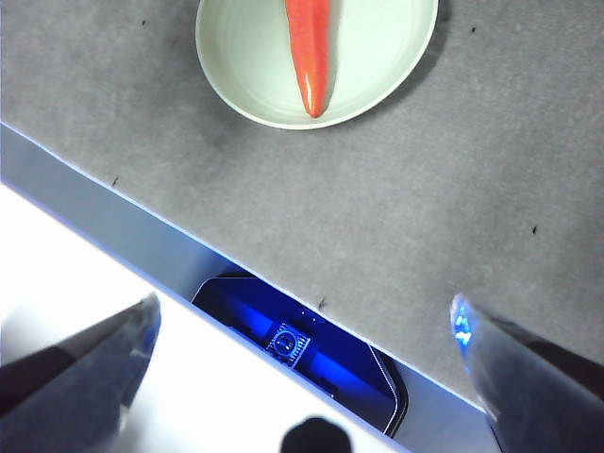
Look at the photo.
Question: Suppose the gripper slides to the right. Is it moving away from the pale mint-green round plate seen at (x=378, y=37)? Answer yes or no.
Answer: no

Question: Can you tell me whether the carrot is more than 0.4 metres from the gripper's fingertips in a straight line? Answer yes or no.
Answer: no

